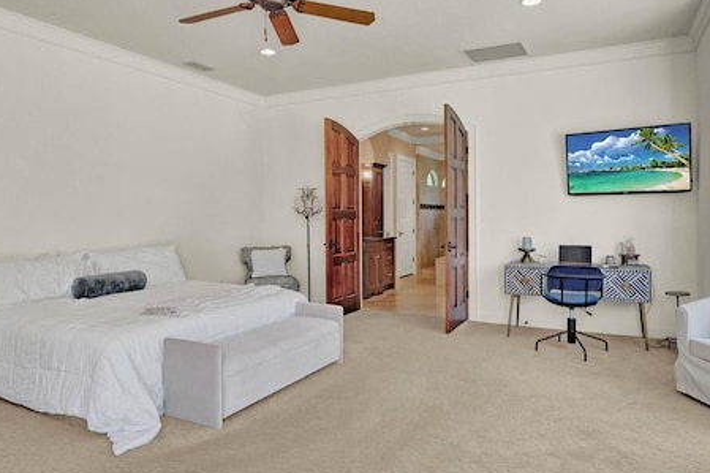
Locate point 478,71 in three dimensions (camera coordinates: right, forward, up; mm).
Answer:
(1478, 5540, 1967)

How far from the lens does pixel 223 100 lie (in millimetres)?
6509

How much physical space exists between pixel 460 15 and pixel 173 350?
11.5 feet

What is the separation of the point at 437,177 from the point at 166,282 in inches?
301

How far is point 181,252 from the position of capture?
19.6ft

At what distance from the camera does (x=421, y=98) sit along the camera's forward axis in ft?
19.7

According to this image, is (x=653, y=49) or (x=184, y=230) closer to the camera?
(x=653, y=49)

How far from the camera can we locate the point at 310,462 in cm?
265

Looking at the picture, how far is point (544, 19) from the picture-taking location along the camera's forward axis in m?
4.15

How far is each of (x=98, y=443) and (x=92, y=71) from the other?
3.68 metres

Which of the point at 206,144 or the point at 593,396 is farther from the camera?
the point at 206,144

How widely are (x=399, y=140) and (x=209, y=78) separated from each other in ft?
14.0

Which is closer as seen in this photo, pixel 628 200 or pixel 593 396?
pixel 593 396

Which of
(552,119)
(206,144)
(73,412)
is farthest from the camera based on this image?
(206,144)

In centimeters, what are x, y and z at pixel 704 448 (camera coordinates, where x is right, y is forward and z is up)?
(197, 265, -119)

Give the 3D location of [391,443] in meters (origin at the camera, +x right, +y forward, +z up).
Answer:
(0.22, 2.84, -1.20)

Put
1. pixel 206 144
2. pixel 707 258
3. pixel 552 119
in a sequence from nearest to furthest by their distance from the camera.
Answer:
pixel 707 258
pixel 552 119
pixel 206 144

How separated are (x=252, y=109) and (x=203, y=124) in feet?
3.14

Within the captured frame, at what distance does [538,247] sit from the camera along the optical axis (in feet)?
17.5

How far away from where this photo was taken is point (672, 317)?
4770mm

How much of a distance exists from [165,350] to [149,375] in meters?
0.17

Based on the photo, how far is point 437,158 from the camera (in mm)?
11180

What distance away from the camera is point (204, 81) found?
242 inches
